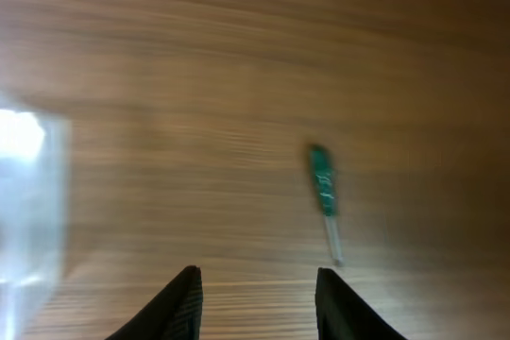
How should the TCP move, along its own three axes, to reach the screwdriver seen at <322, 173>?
Right 63 millimeters, down 63 millimeters, forward 212 millimeters

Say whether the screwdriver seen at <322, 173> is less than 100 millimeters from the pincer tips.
Nope

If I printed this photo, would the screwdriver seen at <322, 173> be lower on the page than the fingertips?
Nope

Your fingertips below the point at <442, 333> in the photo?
Nope

